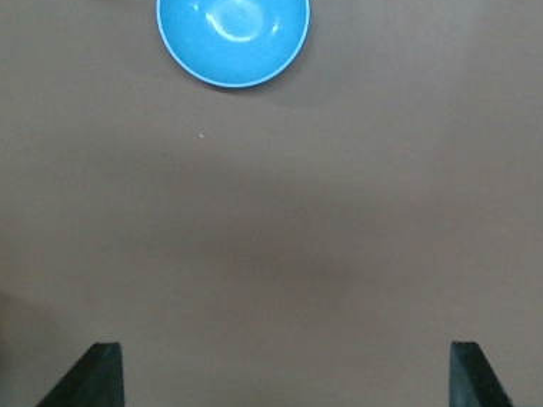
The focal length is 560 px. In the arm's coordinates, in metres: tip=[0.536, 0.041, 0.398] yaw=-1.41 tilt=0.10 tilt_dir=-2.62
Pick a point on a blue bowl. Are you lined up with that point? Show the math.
Blue bowl: pixel (235, 9)
Where the gripper would land: (298, 133)
Offset right in the image ~ -0.057 m
Offset up in the image ~ 0.123 m
Image right, in the arm's axes = (cos(yaw), sin(yaw)) = (cos(-1.41), sin(-1.41)) = (0.160, -0.987)
Image up, in the arm's axes = (-sin(yaw), cos(yaw)) = (0.987, 0.160)
Move = offset right * image right + offset up * image up = -0.057 * (0.160, -0.987) + 0.123 * (0.987, 0.160) = (0.112, 0.076) m
New position = tip + move = (0.536, 0.041) + (0.112, 0.076) = (0.648, 0.117) m
Distance to move = sqrt(0.112**2 + 0.076**2) = 0.135 m
Lined up (within 0.02 m)? 0.135 >= 0.02, so no
